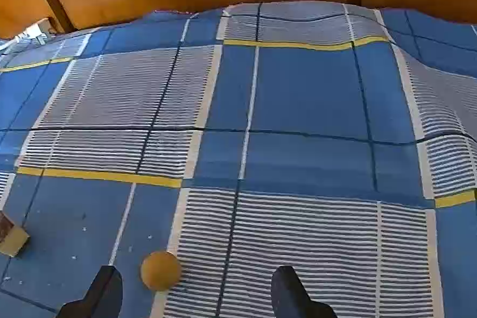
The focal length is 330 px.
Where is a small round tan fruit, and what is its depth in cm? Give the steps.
Position in the image: (159, 270)
Edge pixels: (140, 271), (181, 271)
Span in the image = 181 - 140 = 41 px
Actual span ≈ 2.5 cm
Depth = focal length · actual span / span in the image = 330 · 2.5 / 41 = 20.1 cm
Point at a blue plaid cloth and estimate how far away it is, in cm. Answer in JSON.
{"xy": [440, 178], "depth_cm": 17.9}
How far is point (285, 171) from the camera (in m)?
0.218
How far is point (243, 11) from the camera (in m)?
0.319
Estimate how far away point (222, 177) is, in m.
0.227
